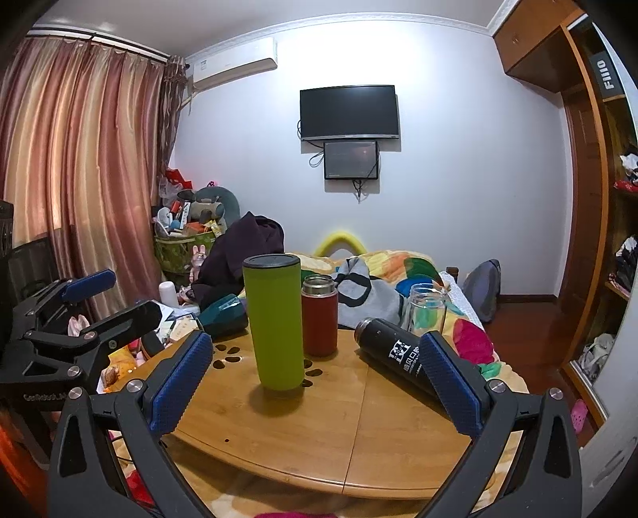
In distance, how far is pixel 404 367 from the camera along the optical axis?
292mm

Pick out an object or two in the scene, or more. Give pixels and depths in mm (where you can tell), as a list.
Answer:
- black bottle (394, 358): 309 mm
- glass jar (428, 309)
- red flask (319, 314): 370 mm

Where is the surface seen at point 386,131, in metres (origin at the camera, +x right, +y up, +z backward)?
(0.533, 0.979, -1.563)

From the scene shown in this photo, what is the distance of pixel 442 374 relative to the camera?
0.084 metres

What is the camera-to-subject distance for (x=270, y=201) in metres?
2.004

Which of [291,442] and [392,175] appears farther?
[392,175]

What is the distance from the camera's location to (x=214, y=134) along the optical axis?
1932 mm

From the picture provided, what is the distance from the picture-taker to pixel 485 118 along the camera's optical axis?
4.421 ft

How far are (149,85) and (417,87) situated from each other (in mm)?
2374

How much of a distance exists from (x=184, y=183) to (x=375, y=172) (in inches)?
67.69

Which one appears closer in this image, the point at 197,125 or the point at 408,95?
the point at 408,95

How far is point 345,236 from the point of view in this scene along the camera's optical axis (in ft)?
6.307

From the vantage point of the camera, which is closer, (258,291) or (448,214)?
(258,291)

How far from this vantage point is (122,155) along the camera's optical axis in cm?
136.8

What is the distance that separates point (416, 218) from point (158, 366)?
192.4 centimetres

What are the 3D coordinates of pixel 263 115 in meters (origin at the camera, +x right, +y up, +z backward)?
(-0.421, 1.263, -1.787)

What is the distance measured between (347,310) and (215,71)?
2.335m

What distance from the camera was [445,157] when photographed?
155.7cm
